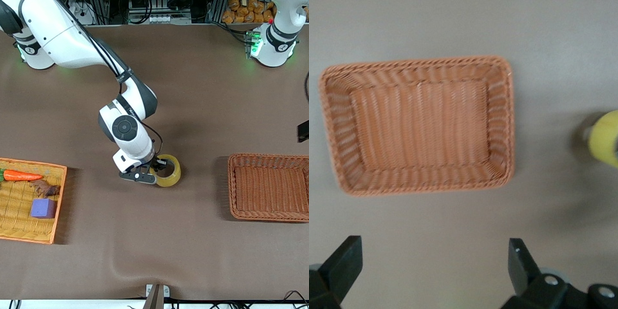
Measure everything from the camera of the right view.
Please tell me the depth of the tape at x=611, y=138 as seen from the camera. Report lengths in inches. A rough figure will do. 19 inches.
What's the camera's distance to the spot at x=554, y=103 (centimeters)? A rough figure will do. 53 centimeters.
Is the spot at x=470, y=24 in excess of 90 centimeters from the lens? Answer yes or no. No.
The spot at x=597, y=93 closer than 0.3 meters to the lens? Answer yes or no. No.
